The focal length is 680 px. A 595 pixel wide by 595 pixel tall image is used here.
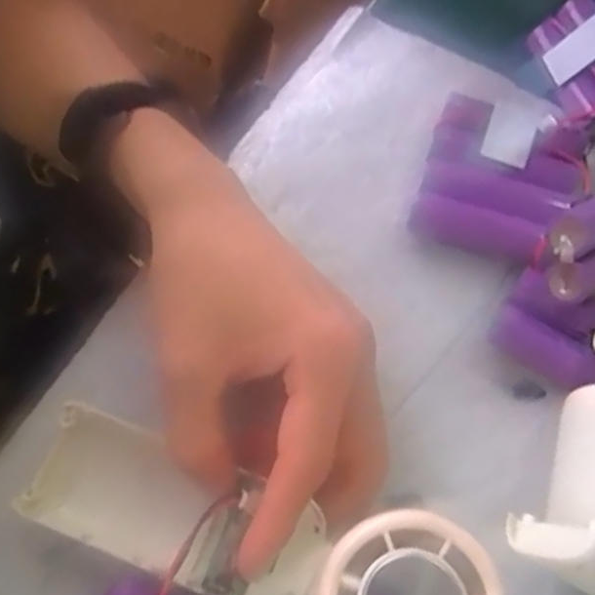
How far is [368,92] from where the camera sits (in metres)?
0.335

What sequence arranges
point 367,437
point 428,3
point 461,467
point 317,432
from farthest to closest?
point 428,3 > point 461,467 > point 367,437 > point 317,432

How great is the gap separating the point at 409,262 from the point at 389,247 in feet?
0.037

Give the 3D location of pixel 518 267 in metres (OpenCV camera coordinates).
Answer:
(0.093, -0.013, 0.286)

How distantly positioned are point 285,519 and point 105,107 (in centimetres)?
17.7

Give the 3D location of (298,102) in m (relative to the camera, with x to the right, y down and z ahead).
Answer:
(0.001, -0.095, 0.333)

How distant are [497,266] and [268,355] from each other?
0.124 metres

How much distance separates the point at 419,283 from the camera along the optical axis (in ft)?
0.966

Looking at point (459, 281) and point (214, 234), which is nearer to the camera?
point (214, 234)

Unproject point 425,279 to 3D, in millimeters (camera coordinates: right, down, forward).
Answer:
(56, -8, 295)

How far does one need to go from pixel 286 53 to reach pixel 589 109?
0.452 meters

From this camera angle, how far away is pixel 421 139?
1.037 feet

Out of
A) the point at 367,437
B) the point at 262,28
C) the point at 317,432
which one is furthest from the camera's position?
the point at 262,28

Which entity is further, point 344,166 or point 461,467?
point 344,166

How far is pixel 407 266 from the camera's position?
11.73 inches

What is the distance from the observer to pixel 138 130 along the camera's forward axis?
0.268m

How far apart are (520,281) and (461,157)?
0.064 m

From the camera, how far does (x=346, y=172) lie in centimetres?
31.8

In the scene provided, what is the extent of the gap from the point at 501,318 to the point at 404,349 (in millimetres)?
43

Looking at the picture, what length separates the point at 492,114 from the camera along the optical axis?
30.7cm

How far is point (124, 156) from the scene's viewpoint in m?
0.264

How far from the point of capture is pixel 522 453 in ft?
0.901

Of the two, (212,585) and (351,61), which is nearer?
(212,585)
